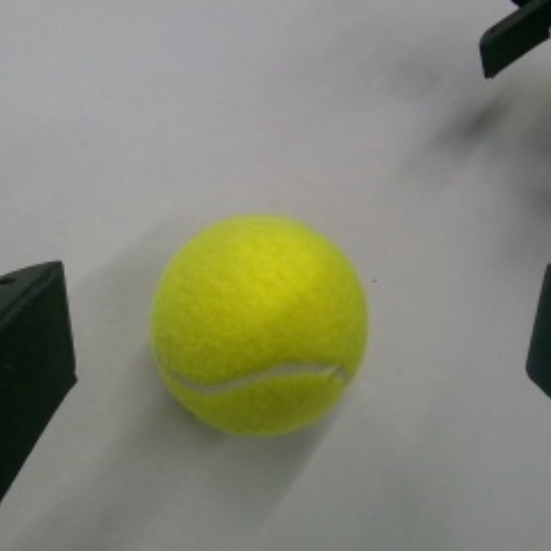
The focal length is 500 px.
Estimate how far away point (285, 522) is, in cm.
15.9
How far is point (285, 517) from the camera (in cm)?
15.9
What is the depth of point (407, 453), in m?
0.184
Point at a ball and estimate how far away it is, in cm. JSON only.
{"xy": [258, 322], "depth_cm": 12.2}
